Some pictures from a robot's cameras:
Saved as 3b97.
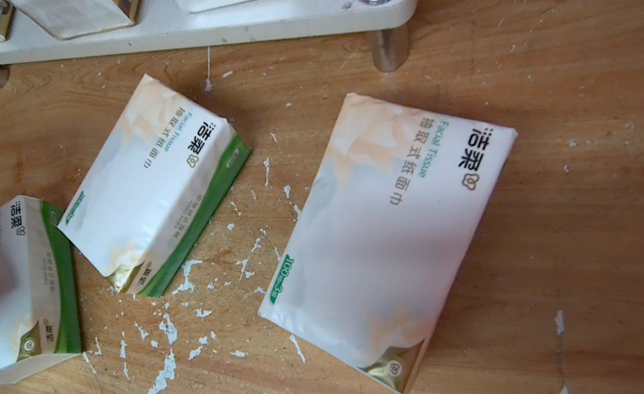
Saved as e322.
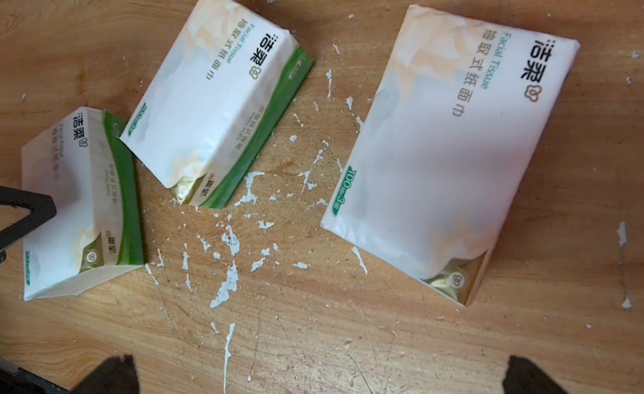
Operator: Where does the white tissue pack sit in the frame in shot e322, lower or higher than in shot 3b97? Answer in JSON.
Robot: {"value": "higher"}
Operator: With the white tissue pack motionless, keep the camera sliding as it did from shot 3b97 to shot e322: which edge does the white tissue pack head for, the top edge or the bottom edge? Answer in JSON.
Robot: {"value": "the top edge"}
